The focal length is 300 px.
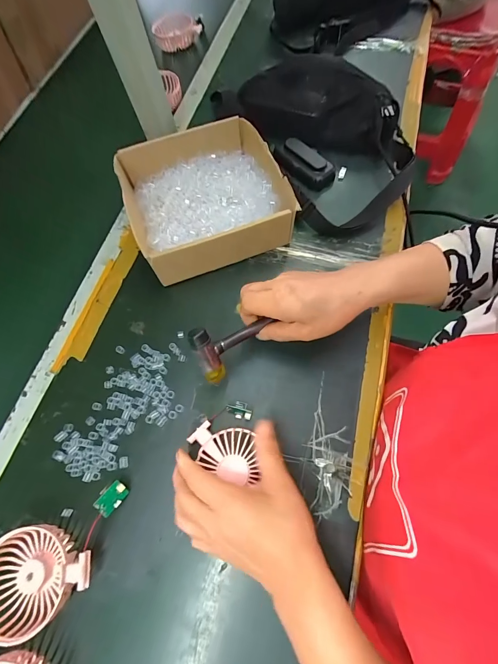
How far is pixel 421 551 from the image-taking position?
0.222 meters

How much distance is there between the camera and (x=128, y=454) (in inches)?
13.77

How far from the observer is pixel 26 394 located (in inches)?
15.21

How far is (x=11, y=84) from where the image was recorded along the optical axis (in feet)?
1.822

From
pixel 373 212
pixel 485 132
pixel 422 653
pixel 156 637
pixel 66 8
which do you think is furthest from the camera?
pixel 485 132

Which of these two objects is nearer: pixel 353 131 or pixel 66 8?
pixel 353 131

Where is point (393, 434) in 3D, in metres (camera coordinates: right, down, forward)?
(0.134, 0.096, 0.282)

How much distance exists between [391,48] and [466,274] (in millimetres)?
551

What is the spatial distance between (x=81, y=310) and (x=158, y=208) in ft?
0.612

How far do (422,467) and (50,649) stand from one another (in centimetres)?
38.2

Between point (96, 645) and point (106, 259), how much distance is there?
17.65 inches

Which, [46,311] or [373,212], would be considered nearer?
[373,212]

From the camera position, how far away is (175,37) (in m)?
0.590

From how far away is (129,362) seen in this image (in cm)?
38.9

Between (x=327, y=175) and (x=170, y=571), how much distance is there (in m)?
0.553

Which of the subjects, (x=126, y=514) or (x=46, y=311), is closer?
(x=126, y=514)

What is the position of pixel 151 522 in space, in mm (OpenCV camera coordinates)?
(-105, 205, 324)

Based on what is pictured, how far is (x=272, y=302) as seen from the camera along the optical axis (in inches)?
11.99

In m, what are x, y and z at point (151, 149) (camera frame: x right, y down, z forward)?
(-0.142, -0.266, 0.439)

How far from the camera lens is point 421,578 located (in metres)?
0.218

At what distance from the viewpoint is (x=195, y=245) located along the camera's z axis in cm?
37.5

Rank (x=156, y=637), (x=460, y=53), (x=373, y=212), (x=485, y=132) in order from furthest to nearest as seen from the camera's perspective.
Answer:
(x=485, y=132) → (x=460, y=53) → (x=373, y=212) → (x=156, y=637)

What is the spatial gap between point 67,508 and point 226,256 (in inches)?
13.94
